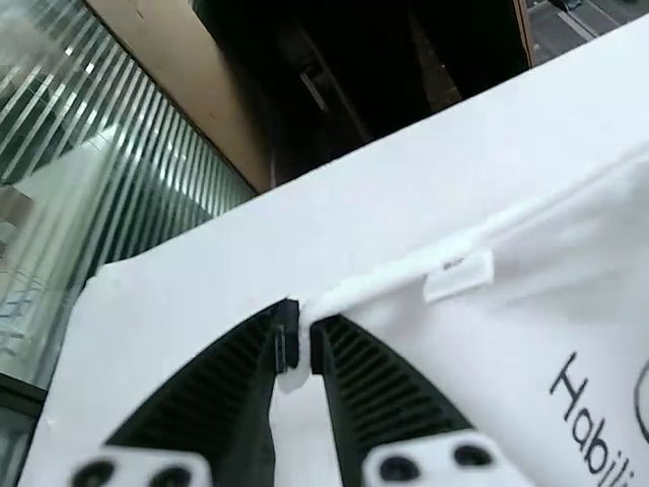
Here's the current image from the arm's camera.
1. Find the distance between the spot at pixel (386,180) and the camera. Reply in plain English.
The estimated depth of the spot at pixel (386,180) from the camera is 505 mm.
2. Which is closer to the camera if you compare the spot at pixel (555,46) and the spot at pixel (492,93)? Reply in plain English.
Of the spot at pixel (555,46) and the spot at pixel (492,93), the lower depth value goes to the spot at pixel (492,93).
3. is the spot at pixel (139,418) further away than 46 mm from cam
Yep.
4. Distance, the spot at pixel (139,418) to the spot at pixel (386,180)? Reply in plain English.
As the crow flies, the spot at pixel (139,418) to the spot at pixel (386,180) is 445 mm.
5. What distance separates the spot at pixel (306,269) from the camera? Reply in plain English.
In this image, the depth of the spot at pixel (306,269) is roughly 481 mm.
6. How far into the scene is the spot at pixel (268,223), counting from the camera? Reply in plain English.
The z-distance from the camera to the spot at pixel (268,223) is 561 mm.
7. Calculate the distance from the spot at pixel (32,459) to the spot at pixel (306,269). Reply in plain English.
A string stretched from the spot at pixel (32,459) to the spot at pixel (306,269) would measure 374 mm.
